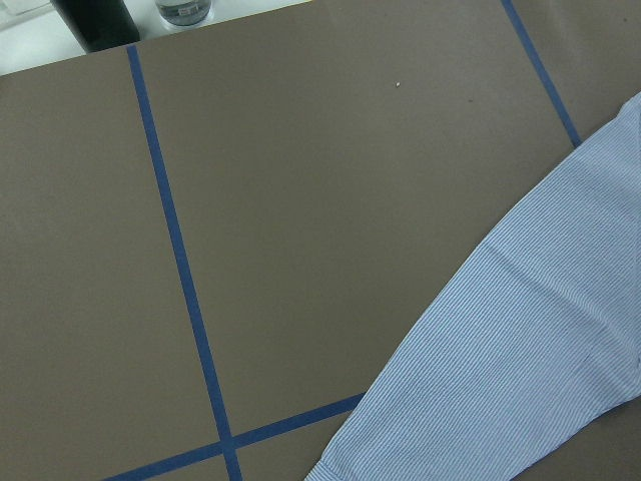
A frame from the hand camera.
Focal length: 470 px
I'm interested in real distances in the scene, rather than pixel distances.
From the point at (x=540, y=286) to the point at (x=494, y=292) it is 0.04 m.
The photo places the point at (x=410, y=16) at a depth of 0.50 m.
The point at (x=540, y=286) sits 0.42 m from the camera.
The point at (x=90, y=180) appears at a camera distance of 0.44 m.
